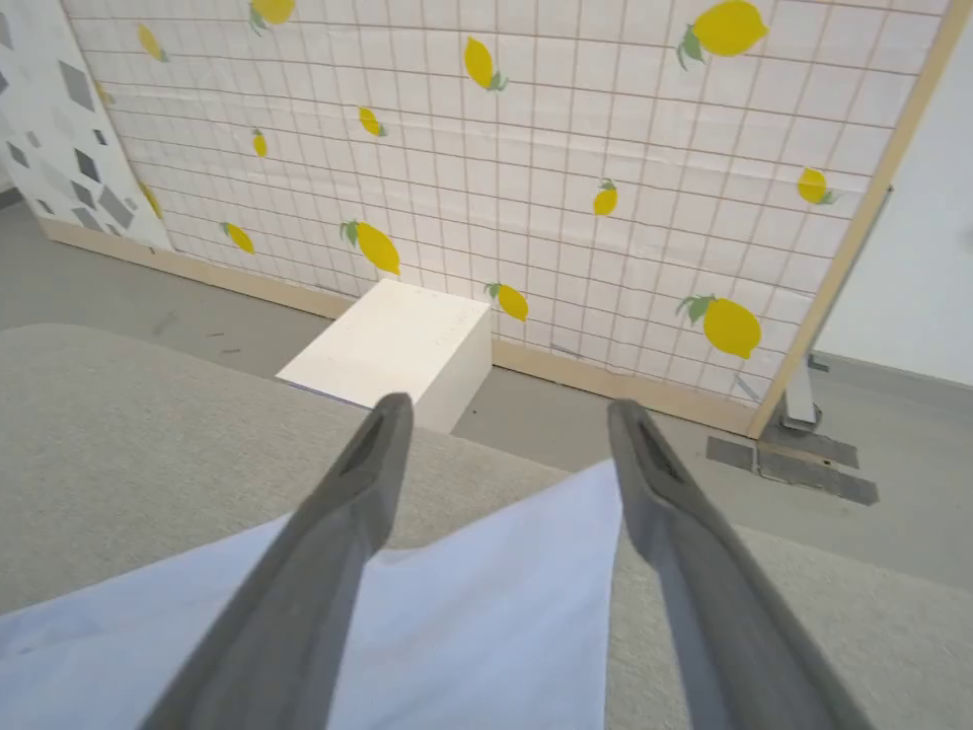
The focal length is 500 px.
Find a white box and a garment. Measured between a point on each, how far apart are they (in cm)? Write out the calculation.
White box: pixel (407, 343), depth ~ 78.9 cm
Garment: pixel (475, 650), depth ~ 24.3 cm
Difference in the image plane ~ 21.2 cm
Depth difference = 78.9 - 24.3 = 54.6 cm
Total distance = sqrt(difference in the image plane**2 + depth difference**2) = sqrt(21.2**2 + 54.6**2) = 58.6 cm
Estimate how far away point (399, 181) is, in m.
0.78
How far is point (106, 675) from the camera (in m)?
0.23
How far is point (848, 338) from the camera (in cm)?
83.8
